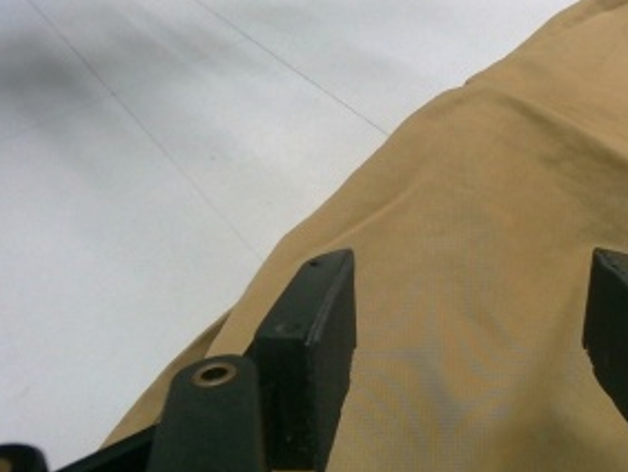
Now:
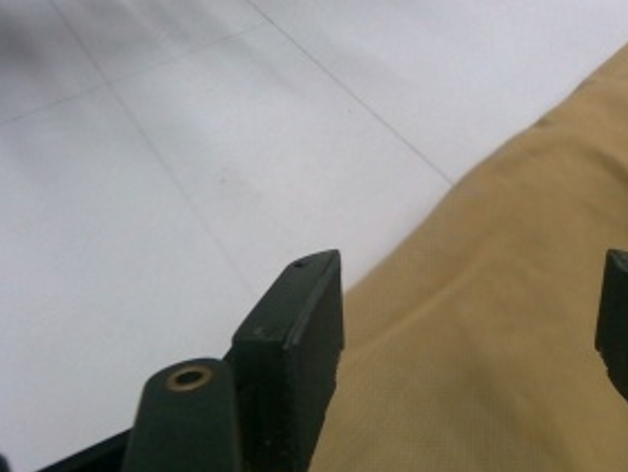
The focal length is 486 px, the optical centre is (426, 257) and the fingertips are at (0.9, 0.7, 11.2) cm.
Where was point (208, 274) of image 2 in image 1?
[206, 229]
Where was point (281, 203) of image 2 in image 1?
[264, 171]
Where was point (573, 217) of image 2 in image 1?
[492, 147]
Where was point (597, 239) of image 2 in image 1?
[515, 166]
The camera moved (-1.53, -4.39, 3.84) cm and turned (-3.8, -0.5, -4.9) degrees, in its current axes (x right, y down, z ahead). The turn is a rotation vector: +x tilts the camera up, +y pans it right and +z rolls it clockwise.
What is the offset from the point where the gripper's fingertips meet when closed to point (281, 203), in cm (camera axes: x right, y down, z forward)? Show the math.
In image 1: (264, 171)
Lens distortion: small
With the camera's turn undone = (264, 171) rotated by (3.8, 0.5, 4.9) degrees = (276, 124)
Parallax in y = 124 - 203 = -79 px
Pixels from centre = 124 - 257 = -133 px
Depth = (focal length · move down - pixels from centre · move ahead) / parallax = (486 · (-4.39) - (-133) · 3.84) / (-79) = (-2133.54 - (-510.72)) / (-79) = -1622.82 / (-79) = 20.5 cm
Right of the camera = (x - centre x) · depth / focal length = (281 - 426) · 20.5 / 486 = -6.1 cm
Down from the camera = (y - centre y) · depth / focal length = (203 - 257) · 20.5 / 486 = -2.3 cm
From the fingertips = (right, down, depth) - fingertips = (-6.1, -2.3, 20.5) - (0.9, 0.7, 11.2) = (-7.0, -3.0, 9.3) cm
Between the fingers? no
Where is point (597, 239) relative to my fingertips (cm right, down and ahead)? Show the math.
In image 1: (515, 166)
Lens distortion: small
With the camera's turn undone = (515, 166) rotated by (3.8, 0.5, 4.9) degrees = (530, 140)
Parallax in y = 140 - 239 = -99 px
Pixels from centre = 140 - 257 = -117 px
Depth = (focal length · move down - pixels from centre · move ahead) / parallax = (486 · (-4.39) - (-117) · 3.84) / (-99) = (-2133.54 - (-449.28)) / (-99) = -1684.26 / (-99) = 17.0 cm
Right of the camera = (x - centre x) · depth / focal length = (597 - 426) · 17.0 / 486 = 6.0 cm
Down from the camera = (y - centre y) · depth / focal length = (239 - 257) · 17.0 / 486 = -0.6 cm
From the fingertips = (right, down, depth) - fingertips = (6.0, -0.6, 17.0) - (0.9, 0.7, 11.2) = (5.1, -1.3, 5.8) cm
Between the fingers? no
